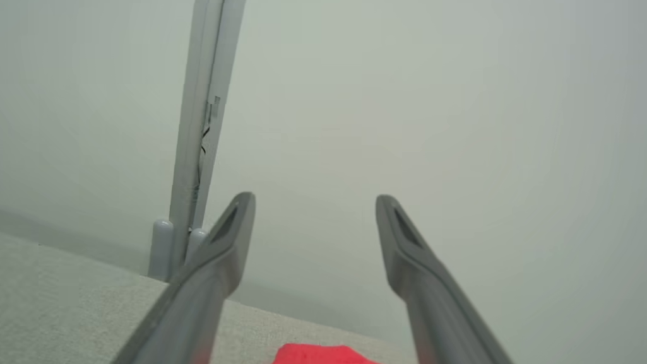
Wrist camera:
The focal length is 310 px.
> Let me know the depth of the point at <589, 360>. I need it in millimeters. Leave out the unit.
697
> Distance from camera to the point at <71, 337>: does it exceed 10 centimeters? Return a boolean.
true
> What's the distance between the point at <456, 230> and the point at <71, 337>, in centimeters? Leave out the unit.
56.0
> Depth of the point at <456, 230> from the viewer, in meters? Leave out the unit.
0.569
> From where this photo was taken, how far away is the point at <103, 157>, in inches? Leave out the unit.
21.1
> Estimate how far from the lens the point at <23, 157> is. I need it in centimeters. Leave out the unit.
54.2
